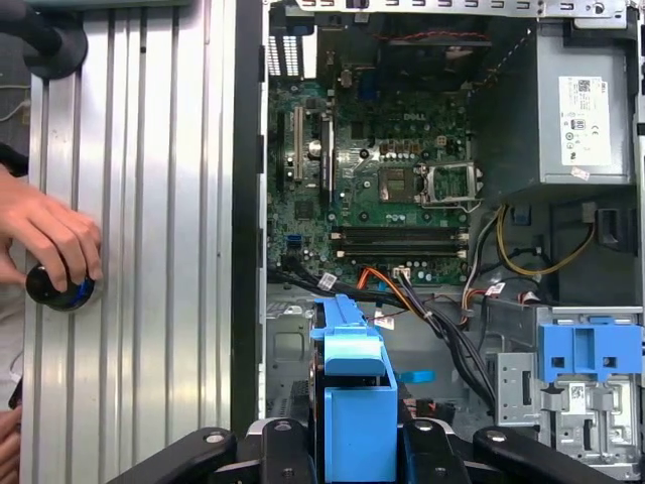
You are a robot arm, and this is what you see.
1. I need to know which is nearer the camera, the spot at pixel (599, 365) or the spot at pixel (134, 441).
The spot at pixel (599, 365)
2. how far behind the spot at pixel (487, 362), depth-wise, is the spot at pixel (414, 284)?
About 0.098 m
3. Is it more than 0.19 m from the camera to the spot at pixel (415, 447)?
No
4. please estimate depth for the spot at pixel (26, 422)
About 0.476 m
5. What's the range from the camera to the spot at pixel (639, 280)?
About 0.331 m
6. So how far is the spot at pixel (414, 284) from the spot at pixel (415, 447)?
About 0.378 m
